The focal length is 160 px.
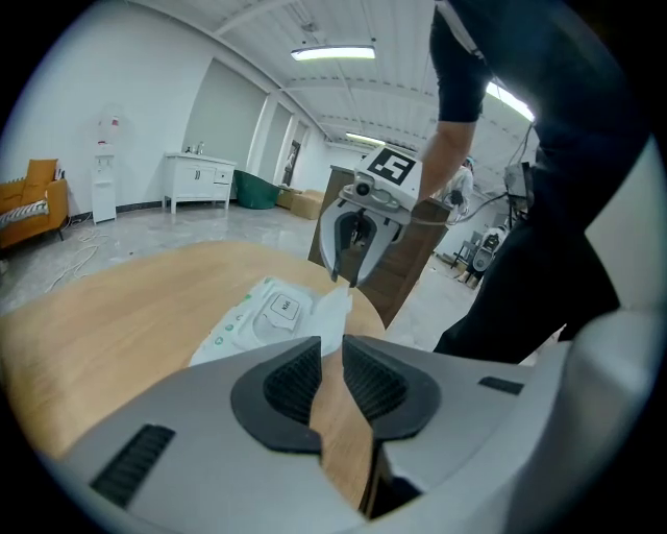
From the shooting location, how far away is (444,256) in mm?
4493

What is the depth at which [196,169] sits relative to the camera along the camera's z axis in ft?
5.121

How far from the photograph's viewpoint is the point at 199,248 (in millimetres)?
315

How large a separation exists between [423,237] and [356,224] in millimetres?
436

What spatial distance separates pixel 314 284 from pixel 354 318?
12.1 centimetres

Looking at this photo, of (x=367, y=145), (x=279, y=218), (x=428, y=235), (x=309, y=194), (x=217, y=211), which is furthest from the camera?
(x=367, y=145)

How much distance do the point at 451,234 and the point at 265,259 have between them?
575.1cm

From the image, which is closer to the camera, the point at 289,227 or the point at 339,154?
the point at 289,227

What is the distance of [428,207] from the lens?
491 millimetres

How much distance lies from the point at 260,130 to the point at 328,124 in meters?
2.102

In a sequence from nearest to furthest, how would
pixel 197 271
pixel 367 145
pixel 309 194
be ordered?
pixel 197 271 → pixel 309 194 → pixel 367 145

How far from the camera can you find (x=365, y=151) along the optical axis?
4.354 m

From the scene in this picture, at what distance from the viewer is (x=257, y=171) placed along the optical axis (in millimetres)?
3124

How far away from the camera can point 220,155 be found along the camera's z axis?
222.1 cm

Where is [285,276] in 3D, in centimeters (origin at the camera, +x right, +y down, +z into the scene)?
(-10.2, 3.8, 34.1)

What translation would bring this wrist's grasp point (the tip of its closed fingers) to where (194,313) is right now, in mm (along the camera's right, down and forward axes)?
(-200, 22, 64)

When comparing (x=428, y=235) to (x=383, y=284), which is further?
(x=383, y=284)

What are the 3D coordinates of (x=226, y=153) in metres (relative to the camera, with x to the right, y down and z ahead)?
(-1.970, -2.003, 2.312)

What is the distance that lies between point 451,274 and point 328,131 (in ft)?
18.047

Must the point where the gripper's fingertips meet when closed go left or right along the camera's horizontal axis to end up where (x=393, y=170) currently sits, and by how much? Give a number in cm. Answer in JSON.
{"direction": "right", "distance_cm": 7.8}

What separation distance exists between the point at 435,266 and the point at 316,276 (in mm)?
3653

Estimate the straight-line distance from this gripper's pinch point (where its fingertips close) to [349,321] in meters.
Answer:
0.173

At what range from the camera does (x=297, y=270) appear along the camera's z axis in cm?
38.6

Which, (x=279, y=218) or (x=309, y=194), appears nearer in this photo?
(x=279, y=218)

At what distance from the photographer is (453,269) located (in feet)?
12.069

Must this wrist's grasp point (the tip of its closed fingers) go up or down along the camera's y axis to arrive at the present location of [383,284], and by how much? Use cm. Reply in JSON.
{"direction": "down", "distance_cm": 5.0}

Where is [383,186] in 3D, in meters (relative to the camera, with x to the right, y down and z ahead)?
(0.070, -0.100, 0.196)
